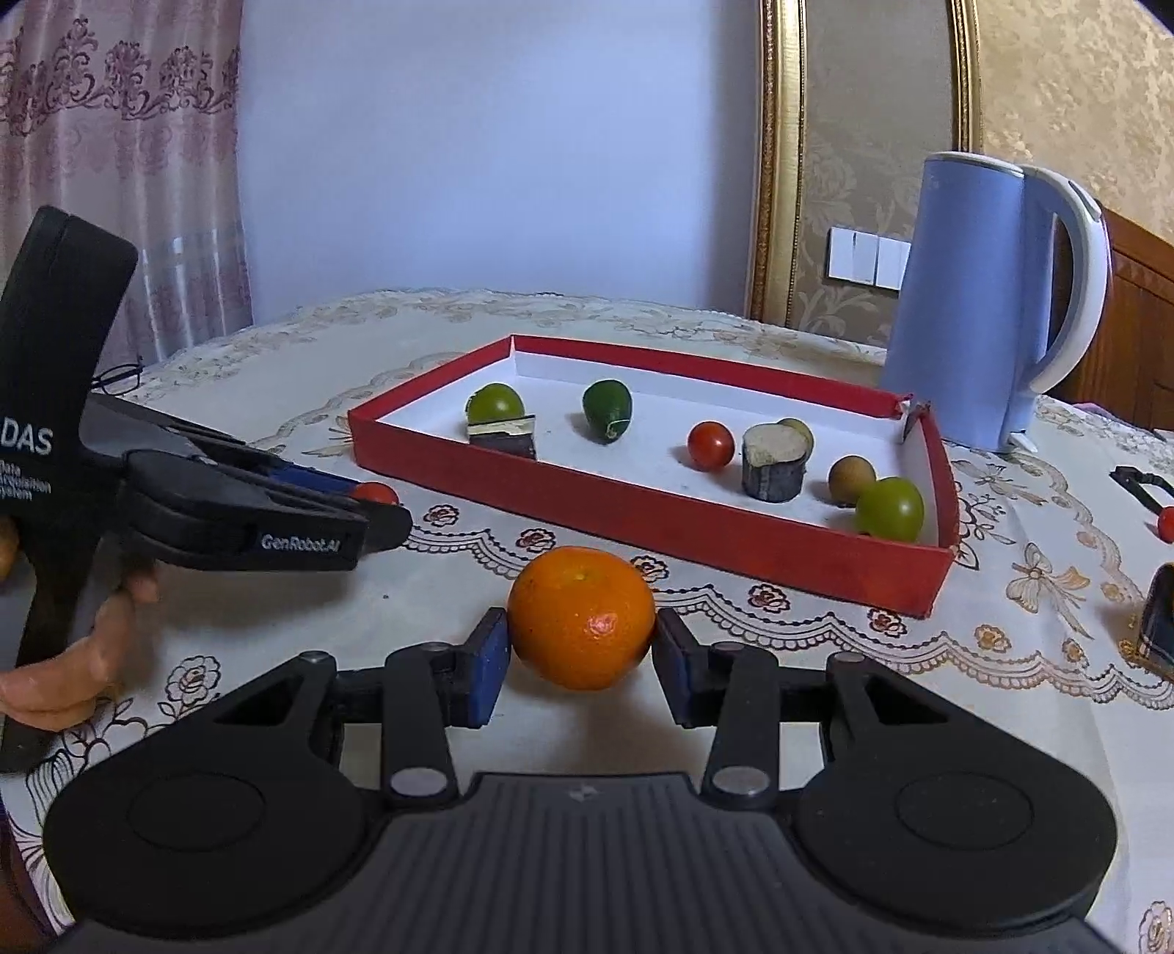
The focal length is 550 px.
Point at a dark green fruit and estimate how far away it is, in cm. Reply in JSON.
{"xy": [605, 402], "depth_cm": 32.5}
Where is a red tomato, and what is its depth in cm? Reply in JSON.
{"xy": [711, 442], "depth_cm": 29.6}
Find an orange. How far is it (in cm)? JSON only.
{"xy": [580, 610], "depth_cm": 12.7}
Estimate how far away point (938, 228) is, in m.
0.323
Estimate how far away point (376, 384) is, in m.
0.435
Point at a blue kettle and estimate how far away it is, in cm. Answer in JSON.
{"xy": [968, 346], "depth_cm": 32.9}
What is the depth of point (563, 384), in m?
0.426
